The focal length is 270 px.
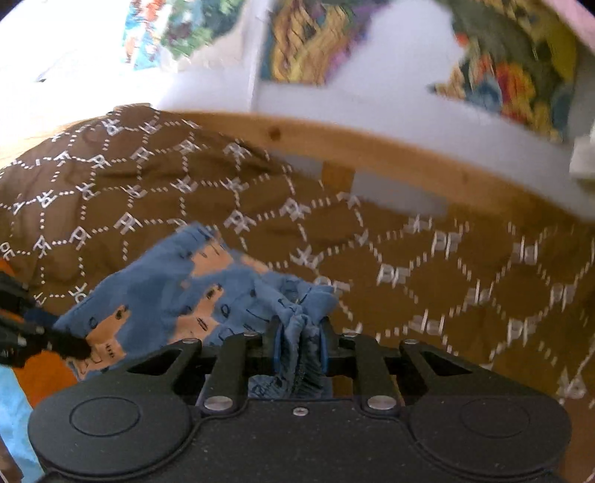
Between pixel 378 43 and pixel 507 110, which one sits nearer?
pixel 507 110

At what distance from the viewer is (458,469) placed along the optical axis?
0.032 metres

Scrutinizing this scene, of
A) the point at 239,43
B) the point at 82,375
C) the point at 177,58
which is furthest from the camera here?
the point at 177,58

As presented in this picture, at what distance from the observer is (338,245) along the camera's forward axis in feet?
1.100

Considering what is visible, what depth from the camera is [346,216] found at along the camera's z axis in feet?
1.143

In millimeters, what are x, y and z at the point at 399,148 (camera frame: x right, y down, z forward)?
(131, -145, 334)

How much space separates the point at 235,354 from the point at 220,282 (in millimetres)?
134

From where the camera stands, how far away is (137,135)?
0.365 m

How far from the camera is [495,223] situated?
0.849ft

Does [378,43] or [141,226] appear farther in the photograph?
[378,43]

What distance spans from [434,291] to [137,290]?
10.79 inches

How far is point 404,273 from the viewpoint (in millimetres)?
286

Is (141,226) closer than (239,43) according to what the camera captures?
Yes

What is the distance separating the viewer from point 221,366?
0.241 feet

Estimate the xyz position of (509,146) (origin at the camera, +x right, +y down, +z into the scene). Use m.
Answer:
(0.312, -0.165, 0.306)

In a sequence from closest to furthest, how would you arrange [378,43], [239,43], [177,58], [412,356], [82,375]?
1. [412,356]
2. [82,375]
3. [378,43]
4. [239,43]
5. [177,58]

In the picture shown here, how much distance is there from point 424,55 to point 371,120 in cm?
14.5

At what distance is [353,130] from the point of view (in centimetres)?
35.8

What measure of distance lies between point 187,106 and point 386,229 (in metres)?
0.504

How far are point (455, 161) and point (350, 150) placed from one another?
0.147 meters

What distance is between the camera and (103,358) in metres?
0.168

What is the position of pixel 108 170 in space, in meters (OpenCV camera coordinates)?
(-0.286, -0.128, 0.325)

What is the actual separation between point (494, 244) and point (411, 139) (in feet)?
0.693
